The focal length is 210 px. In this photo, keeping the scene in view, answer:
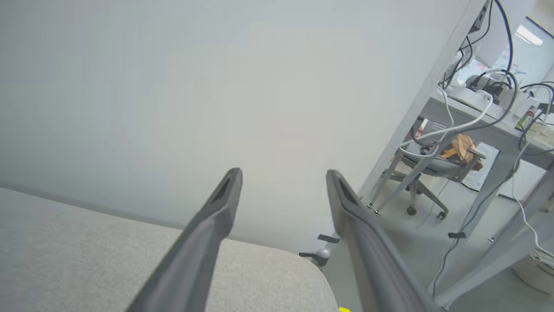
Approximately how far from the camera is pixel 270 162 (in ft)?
1.684

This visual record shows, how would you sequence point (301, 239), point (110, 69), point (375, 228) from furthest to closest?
point (301, 239) → point (110, 69) → point (375, 228)

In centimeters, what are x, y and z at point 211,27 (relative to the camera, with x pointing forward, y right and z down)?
(39.5, -11.9, -23.7)

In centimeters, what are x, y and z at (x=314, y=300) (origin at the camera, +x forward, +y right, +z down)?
(37.3, 6.8, 25.8)

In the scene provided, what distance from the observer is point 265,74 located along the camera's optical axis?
0.429 meters

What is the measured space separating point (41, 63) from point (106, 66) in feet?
0.489

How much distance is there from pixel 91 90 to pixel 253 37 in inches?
14.40

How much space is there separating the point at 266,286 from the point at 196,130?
13.56 inches

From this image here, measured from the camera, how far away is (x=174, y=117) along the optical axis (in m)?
0.469

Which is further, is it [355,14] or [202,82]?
[202,82]

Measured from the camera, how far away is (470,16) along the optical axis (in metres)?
0.372

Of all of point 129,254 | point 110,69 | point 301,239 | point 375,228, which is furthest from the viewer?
point 301,239

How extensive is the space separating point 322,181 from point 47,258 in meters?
0.505

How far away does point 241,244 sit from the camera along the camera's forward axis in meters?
0.430

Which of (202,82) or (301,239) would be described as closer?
(202,82)

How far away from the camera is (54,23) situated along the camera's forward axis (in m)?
0.394

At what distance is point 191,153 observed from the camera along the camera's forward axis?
0.505 metres

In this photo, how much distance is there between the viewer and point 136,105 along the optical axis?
460 mm

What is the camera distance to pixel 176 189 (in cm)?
54.3

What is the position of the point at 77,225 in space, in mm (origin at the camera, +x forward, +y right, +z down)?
(332, -319, 114)

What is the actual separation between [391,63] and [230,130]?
359 mm

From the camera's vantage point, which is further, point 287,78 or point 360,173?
point 360,173

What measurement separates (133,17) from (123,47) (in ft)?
0.204
